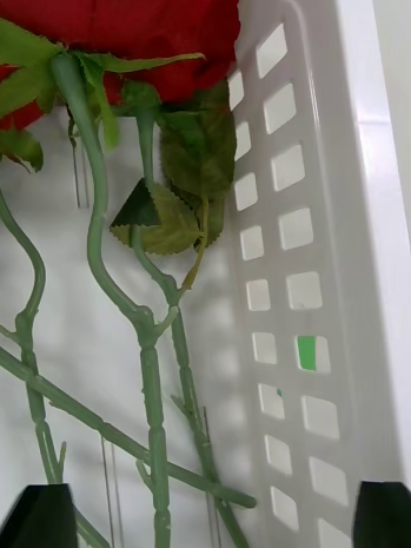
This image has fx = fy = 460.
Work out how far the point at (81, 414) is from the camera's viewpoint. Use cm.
Approx. 21.7 cm.
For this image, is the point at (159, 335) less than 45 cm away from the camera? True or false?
True.
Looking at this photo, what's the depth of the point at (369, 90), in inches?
Approx. 6.1 in.
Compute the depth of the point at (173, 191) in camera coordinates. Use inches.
Approx. 9.3 in.
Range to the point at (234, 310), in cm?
Approx. 24.3 cm.
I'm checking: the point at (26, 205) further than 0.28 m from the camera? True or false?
False.
